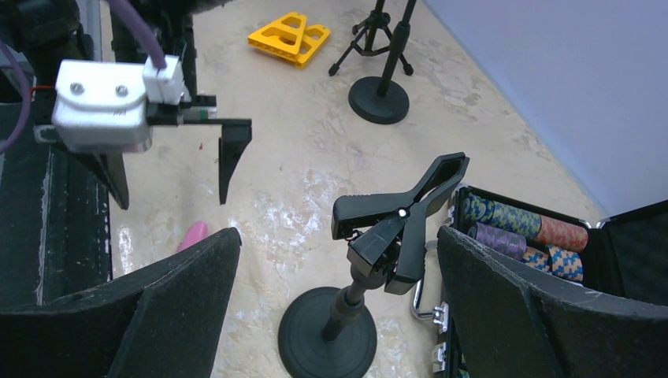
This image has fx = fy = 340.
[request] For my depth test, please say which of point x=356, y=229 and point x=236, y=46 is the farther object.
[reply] Point x=236, y=46
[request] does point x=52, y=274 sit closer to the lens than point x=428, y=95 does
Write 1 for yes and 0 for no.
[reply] 1
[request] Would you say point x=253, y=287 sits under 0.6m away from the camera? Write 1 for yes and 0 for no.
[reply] 1
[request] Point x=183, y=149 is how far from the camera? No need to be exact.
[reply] 0.49m
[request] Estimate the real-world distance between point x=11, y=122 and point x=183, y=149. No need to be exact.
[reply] 0.22m
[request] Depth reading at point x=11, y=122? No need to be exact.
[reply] 0.46m
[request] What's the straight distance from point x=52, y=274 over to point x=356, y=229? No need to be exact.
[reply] 0.39m
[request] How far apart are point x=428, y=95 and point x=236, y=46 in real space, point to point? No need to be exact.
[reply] 0.37m
